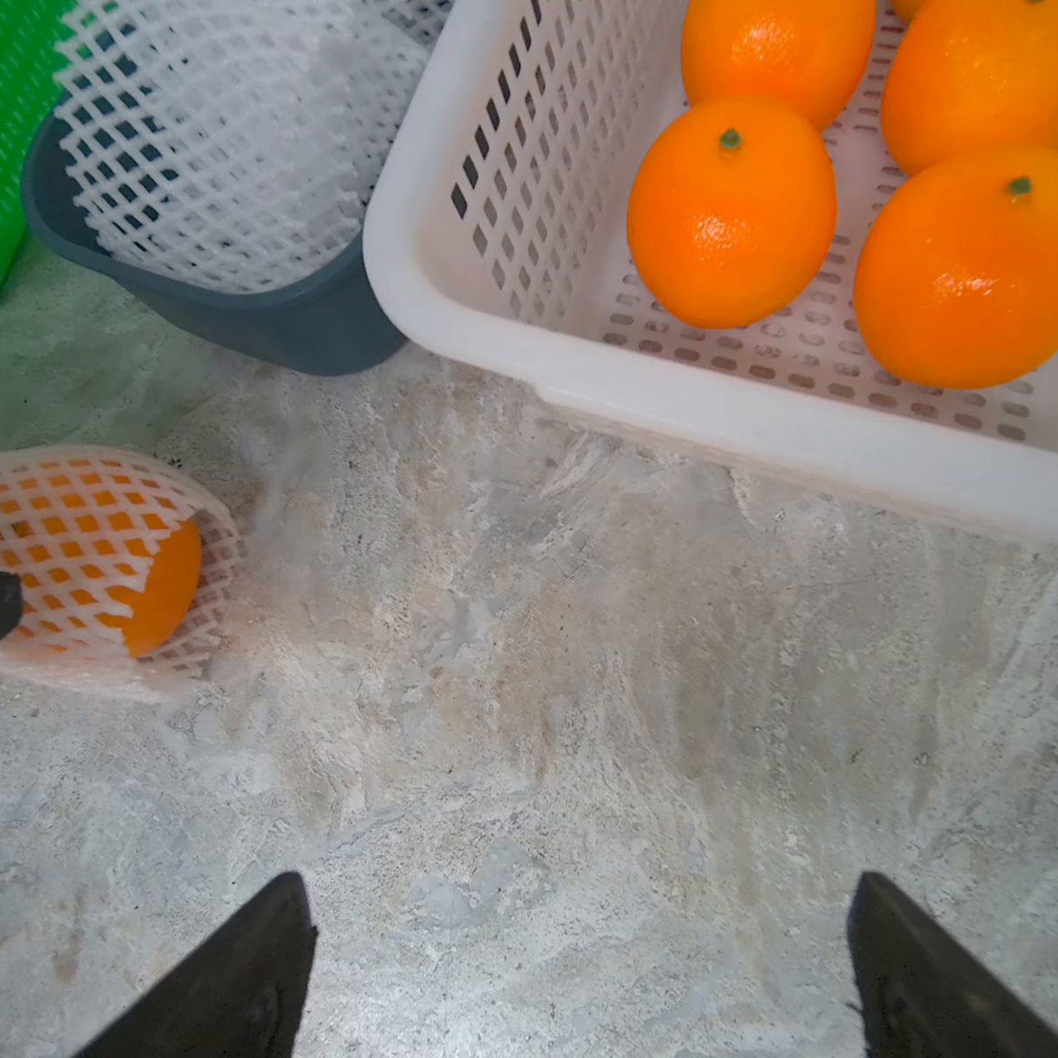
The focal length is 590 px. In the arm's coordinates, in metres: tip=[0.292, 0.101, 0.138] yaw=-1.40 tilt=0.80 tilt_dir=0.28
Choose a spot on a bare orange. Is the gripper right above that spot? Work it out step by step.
Bare orange: pixel (981, 270)
Where the gripper would land: (614, 831)
Gap right in the picture ≈ 0.124 m
Gap up in the picture ≈ 0.161 m
Picture right, in the arm's axes = (cos(yaw), sin(yaw)) = (cos(-1.40), sin(-1.40)) = (0.170, -0.985)
Picture up, in the arm's axes = (-sin(yaw), cos(yaw)) = (0.985, 0.170)
Move = gap right * picture right + gap up * picture up = 0.124 * (0.170, -0.985) + 0.161 * (0.985, 0.170) = (0.180, -0.095) m
Target = tip + move = (0.292, 0.101) + (0.180, -0.095) = (0.472, 0.006) m
Length of the move = sqrt(0.180^2 + (-0.095)^2) = 0.204 m
Lined up (within 0.02 m)? 0.204 >= 0.02, so no
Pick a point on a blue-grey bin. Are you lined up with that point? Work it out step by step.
Blue-grey bin: pixel (317, 328)
Where the gripper would land: (614, 831)
Gap right in the picture ≈ -0.110 m
Gap up in the picture ≈ 0.172 m
Picture right, in the arm's axes = (cos(yaw), sin(yaw)) = (cos(-1.40), sin(-1.40)) = (0.170, -0.985)
Picture up, in the arm's axes = (-sin(yaw), cos(yaw)) = (0.985, 0.170)
Move = gap right * picture right + gap up * picture up = -0.110 * (0.170, -0.985) + 0.172 * (0.985, 0.170) = (0.151, 0.138) m
Target = tip + move = (0.292, 0.101) + (0.151, 0.138) = (0.443, 0.239) m
Length of the move = sqrt(0.151^2 + 0.138^2) = 0.205 m
Lined up (within 0.02 m)? 0.205 >= 0.02, so no
